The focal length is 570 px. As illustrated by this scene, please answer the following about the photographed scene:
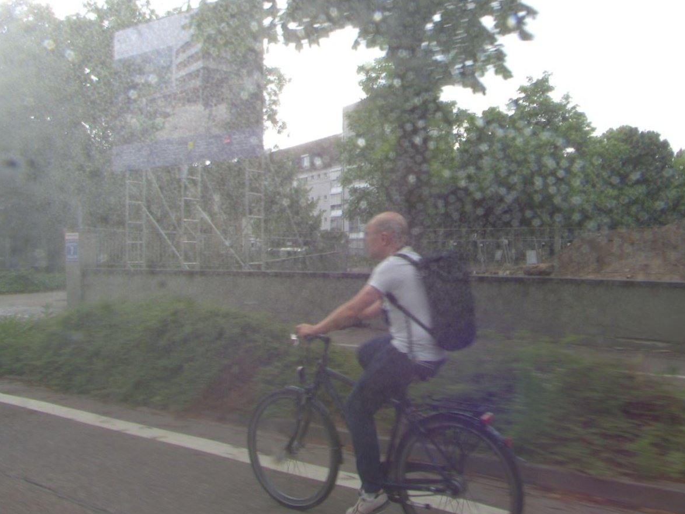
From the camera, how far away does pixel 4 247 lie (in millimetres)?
38902

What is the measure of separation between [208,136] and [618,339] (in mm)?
9602

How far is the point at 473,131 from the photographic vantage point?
35.4 m

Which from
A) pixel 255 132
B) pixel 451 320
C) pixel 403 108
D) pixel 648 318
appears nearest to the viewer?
pixel 451 320

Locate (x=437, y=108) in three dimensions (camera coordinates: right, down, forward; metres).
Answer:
(0.92, -1.37, 5.47)

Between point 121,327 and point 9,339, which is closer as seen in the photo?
point 121,327

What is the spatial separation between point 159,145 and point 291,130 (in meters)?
18.3

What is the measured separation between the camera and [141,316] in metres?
7.33

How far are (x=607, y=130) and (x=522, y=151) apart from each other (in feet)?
117

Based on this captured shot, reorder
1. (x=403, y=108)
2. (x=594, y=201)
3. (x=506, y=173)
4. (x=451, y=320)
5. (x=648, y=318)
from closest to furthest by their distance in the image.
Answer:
(x=451, y=320) < (x=403, y=108) < (x=648, y=318) < (x=506, y=173) < (x=594, y=201)

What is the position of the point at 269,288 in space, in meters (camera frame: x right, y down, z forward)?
(-1.45, 0.61, 11.68)

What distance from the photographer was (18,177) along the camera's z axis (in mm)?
27851

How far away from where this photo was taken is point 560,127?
33657 millimetres

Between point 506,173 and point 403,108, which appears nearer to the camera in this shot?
point 403,108

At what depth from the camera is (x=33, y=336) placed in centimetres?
848

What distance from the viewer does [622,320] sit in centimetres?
812

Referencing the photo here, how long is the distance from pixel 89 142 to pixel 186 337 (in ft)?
72.0

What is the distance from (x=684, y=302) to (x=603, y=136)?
6122cm

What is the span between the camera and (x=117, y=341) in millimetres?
7151

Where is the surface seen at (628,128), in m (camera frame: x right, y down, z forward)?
(32.79, -14.14, 64.26)

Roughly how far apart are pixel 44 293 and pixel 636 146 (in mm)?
61973

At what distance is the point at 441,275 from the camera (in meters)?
2.85
